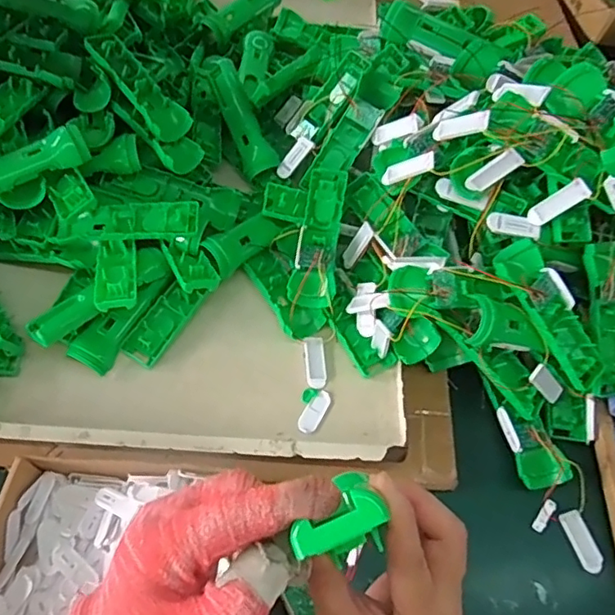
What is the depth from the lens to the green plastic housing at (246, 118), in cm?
74.0
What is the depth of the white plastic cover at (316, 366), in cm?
61.9
